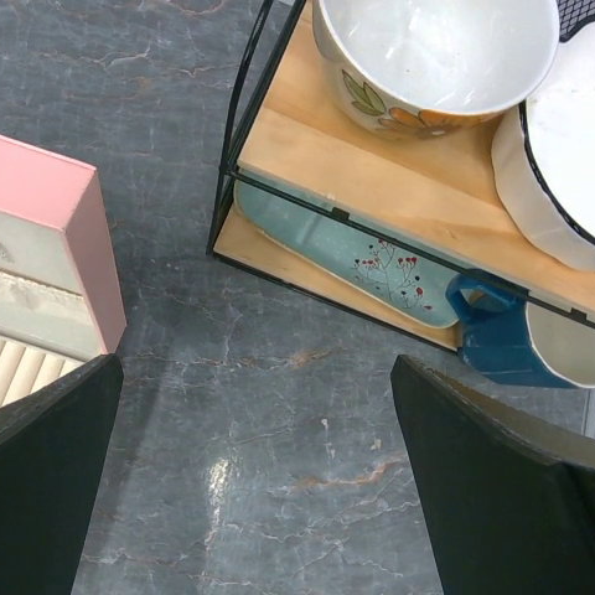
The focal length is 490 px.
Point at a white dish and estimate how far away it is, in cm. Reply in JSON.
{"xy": [593, 149], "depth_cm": 27.9}
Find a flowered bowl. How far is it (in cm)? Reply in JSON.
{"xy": [431, 50], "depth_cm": 26.6}
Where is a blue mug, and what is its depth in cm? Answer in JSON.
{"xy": [500, 329], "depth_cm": 33.5}
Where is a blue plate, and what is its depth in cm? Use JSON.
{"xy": [363, 254], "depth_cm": 40.8}
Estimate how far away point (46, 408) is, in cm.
10.1
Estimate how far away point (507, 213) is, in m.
0.272
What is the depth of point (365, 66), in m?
0.265
